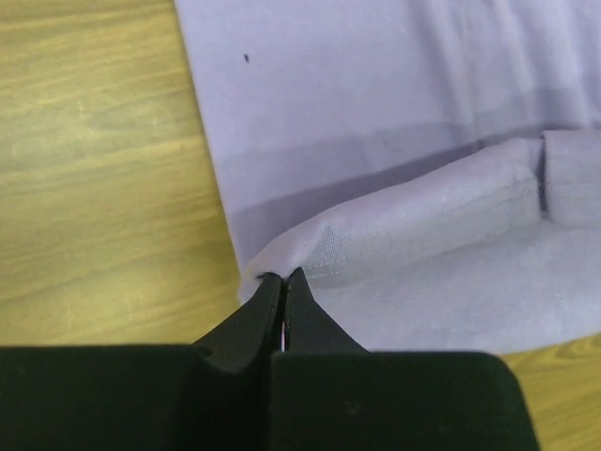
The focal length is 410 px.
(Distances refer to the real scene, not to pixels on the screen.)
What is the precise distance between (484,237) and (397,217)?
62 mm

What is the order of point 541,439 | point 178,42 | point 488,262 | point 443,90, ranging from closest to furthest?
point 178,42
point 443,90
point 488,262
point 541,439

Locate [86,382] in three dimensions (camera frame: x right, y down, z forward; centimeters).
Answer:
(-1.7, 1.3, 3.3)

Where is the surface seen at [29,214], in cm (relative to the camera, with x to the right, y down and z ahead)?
(-12.3, -0.5, 18.4)

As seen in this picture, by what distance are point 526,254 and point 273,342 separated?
0.196 metres

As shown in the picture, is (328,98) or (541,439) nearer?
(328,98)

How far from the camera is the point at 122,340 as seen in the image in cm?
20.8

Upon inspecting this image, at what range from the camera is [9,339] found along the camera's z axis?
0.196 metres

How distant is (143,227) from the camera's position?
0.641ft

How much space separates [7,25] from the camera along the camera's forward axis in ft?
0.537

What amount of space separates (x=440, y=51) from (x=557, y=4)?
0.225 feet

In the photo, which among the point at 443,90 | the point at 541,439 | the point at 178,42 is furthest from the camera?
the point at 541,439

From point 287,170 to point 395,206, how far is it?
0.055 meters

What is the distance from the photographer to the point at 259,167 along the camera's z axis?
0.195m

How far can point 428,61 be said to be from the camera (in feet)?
0.652

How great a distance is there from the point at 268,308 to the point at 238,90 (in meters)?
0.119

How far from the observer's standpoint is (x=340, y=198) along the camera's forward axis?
208mm

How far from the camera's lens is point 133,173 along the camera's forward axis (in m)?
0.188

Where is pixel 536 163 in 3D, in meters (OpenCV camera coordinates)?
(0.113, -0.030, 0.192)

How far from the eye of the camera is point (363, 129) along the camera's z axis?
200 millimetres

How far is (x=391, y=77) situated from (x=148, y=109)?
0.380 ft

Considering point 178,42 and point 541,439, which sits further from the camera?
point 541,439

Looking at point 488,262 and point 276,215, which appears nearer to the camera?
point 276,215
